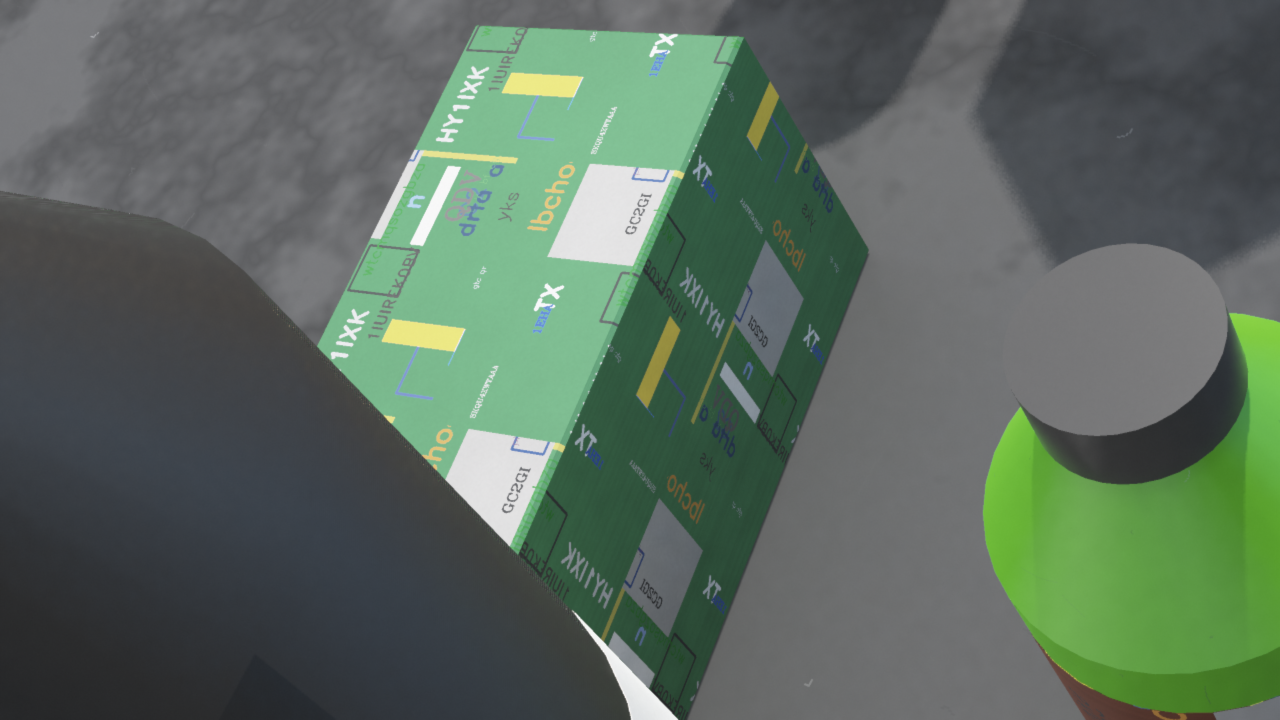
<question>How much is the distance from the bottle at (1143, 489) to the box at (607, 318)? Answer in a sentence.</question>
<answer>I'd say 13.6 cm.</answer>
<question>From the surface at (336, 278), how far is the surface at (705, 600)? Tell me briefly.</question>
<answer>15.6 cm or so.</answer>
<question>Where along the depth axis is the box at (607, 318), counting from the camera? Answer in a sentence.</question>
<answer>The box at (607, 318) sits about 41.8 cm away.</answer>
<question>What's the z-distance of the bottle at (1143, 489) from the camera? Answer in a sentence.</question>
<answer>I'd say 30.6 cm.</answer>
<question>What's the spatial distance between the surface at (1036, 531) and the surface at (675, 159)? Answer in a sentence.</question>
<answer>They're about 13.5 cm apart.</answer>
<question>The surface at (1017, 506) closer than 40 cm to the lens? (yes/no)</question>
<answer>Yes</answer>
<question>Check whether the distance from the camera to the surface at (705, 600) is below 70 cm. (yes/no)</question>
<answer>Yes</answer>
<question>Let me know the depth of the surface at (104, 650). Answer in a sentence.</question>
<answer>I'd say 19.3 cm.</answer>
